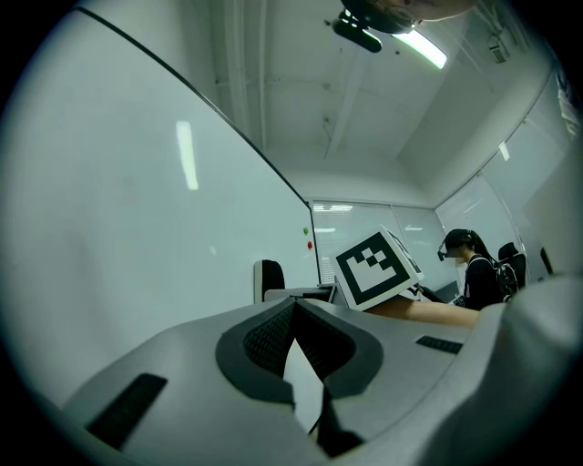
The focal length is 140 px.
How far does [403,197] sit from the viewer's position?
1911 mm

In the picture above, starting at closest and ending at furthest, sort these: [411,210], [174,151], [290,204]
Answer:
[174,151] < [290,204] < [411,210]

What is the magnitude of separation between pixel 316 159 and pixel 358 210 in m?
1.067

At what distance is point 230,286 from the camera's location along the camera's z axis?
0.648 ft

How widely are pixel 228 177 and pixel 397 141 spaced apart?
3.246 m

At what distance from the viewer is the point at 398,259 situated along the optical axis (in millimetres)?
97

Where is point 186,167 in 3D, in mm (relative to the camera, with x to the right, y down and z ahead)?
(-169, -101, 173)

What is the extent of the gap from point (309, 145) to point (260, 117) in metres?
0.991

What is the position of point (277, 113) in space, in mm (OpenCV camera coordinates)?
(-244, -1791, 1691)

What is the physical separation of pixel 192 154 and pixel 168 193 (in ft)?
0.297

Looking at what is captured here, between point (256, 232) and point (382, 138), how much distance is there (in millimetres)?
3003

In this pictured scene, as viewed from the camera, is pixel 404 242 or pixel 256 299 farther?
pixel 404 242

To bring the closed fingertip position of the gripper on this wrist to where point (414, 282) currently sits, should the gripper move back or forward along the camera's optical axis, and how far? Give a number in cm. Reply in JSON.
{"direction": "back", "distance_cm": 2.8}

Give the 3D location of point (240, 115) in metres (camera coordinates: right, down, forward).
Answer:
(-0.689, -1.506, 1.392)

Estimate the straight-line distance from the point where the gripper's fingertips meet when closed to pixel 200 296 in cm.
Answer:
14.1

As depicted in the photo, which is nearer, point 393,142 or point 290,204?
point 290,204

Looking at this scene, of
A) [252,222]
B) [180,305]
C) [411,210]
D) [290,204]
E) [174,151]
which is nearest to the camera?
[180,305]

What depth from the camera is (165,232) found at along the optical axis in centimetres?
13.3

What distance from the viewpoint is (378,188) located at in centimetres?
191.8

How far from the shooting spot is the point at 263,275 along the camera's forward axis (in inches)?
9.62

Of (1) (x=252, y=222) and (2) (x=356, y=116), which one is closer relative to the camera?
(1) (x=252, y=222)

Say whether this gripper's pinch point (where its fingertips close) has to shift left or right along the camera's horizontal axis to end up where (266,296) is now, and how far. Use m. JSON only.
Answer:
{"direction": "left", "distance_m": 0.048}

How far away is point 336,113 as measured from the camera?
5.629 ft

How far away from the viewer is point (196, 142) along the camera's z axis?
0.195 metres

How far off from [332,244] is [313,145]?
1862 millimetres

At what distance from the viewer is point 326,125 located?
1.900 m

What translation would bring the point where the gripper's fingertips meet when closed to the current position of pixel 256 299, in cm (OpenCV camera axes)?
(-7.6, 7.2, 12.1)
